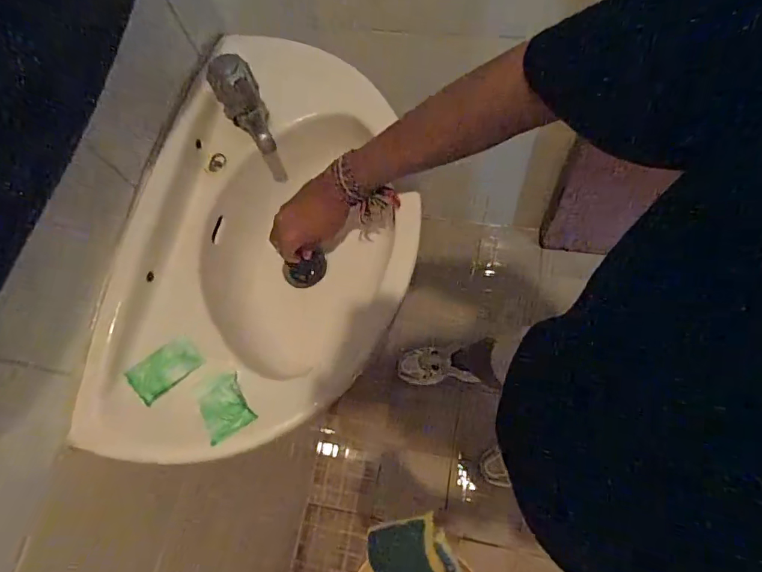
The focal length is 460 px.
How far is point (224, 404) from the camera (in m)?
0.434
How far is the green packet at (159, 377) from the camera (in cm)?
46.2
